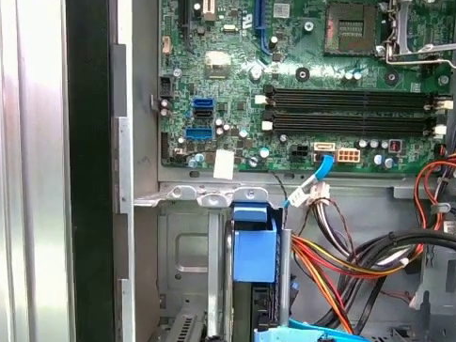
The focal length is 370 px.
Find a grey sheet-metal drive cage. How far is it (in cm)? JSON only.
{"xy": [181, 272], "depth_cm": 34.7}
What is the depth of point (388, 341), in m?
0.338
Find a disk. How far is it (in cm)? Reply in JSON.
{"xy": [251, 310], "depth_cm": 19.5}
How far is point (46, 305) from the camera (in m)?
0.357
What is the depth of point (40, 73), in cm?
33.3
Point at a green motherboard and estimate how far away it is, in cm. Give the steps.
Pixel: (318, 94)
Endpoints: (159, 76), (448, 83)
Span in pixels = √((448 − 159)² + (83 − 76)²) = 289 px
True span ≈ 24.2 cm
Distance = focal length × true span ÷ span in pixels = 370 × 24.2 ÷ 289 = 31.0 cm
